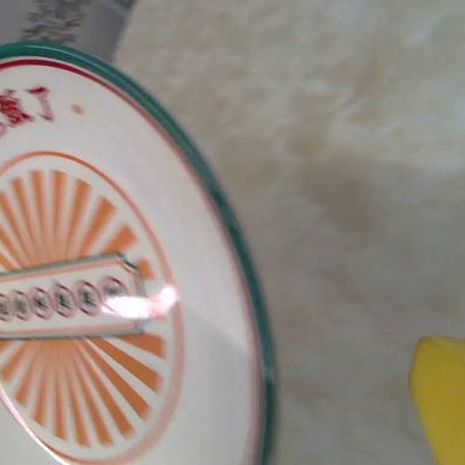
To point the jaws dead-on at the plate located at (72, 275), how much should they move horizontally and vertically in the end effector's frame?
left 4.0cm, then down 3.7cm
